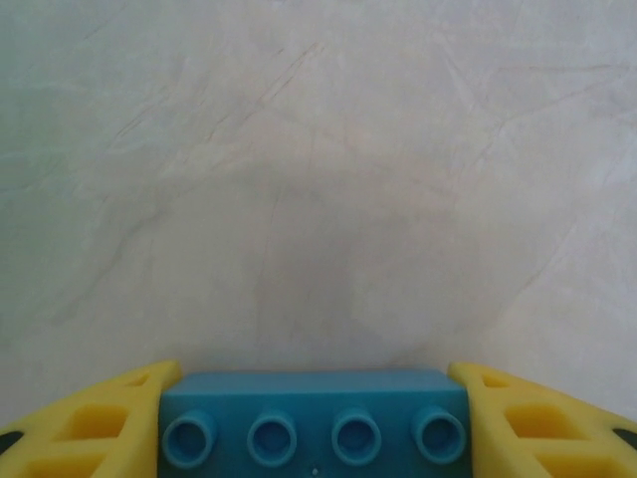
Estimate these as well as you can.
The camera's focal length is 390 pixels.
How far away does the spot at <115, 138> sit from the point where this was shot in inches? Just the number. 4.1
Depth of the spot at <420, 367> from the viewer in inches? Just the number. 4.0
Estimate depth: the spot at <188, 180>. Measure in inches. Just the number. 4.1
Is it the case that the spot at <468, 207> lies farther from the camera than the spot at <354, 415>? Yes
Depth estimate for the spot at <72, 262>, please. Measure in inches. Just the number. 4.0
is the camera less than 7 inches away from the spot at <390, 39> Yes
